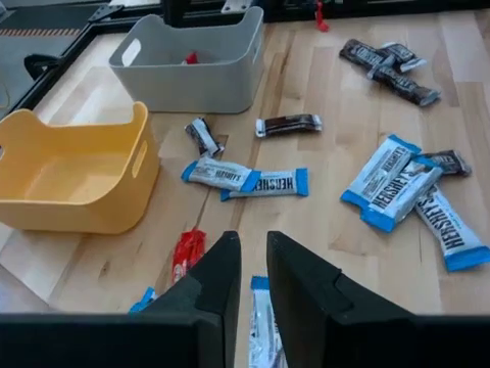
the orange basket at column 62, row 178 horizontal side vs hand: Left.
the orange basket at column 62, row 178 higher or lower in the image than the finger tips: Higher.
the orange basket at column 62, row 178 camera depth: 43.0cm.
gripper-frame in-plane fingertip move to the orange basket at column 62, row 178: Left 22.1cm; down 8.1cm.
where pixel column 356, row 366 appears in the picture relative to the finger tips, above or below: Below.
